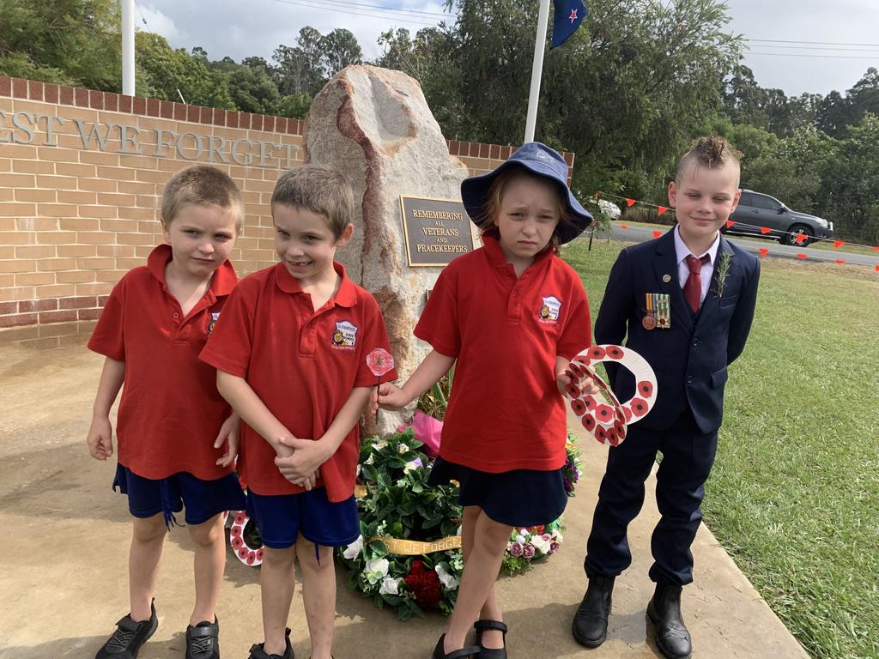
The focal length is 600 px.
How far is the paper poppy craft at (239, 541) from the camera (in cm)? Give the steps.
Opposite edges: (232, 514), (257, 566)
Real span ≈ 24.3 cm
Apparent span = √((257 − 232)² + (566 − 514)²) = 58 px
Distance from the camera = focal length × real span / apparent span = 600 × 24.3 / 58 = 251.4 cm
